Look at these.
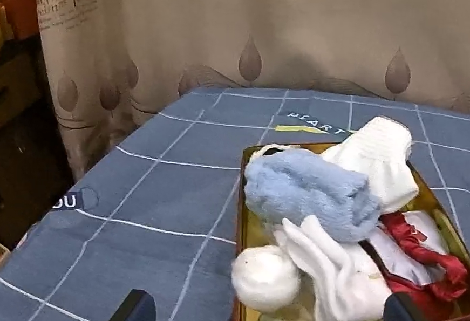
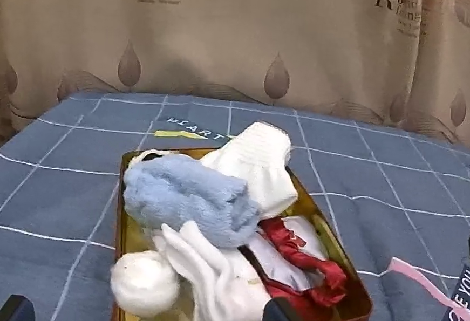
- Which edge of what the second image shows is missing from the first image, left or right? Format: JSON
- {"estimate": "right"}
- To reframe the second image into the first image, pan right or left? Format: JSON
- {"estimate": "left"}
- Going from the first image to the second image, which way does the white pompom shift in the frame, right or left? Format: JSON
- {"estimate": "left"}
